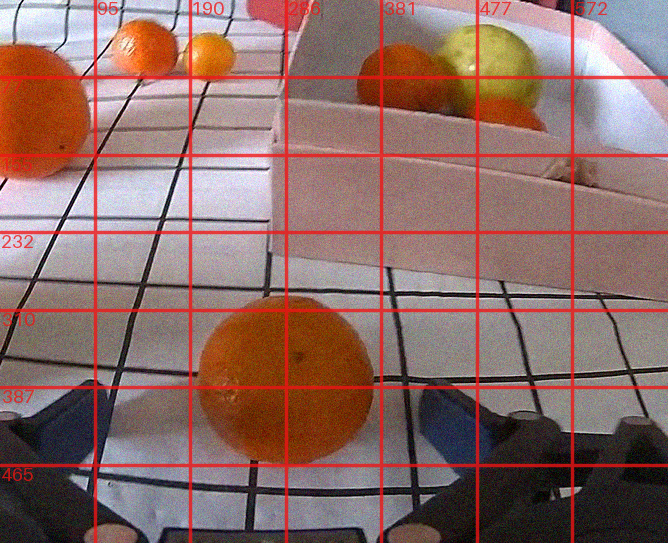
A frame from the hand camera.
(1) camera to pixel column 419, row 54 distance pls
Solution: Looks like 256 mm.
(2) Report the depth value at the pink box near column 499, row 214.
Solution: Depth: 182 mm.
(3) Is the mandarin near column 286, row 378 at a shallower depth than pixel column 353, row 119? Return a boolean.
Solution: True
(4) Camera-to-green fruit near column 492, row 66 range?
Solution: Depth: 256 mm.
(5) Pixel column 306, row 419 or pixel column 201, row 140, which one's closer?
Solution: It's pixel column 306, row 419.
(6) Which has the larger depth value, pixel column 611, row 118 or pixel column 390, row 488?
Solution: Pixel column 611, row 118 is the farther one.
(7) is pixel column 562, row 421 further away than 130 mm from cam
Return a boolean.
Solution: True
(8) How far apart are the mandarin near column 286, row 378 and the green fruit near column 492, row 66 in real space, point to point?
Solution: They're about 214 mm apart.
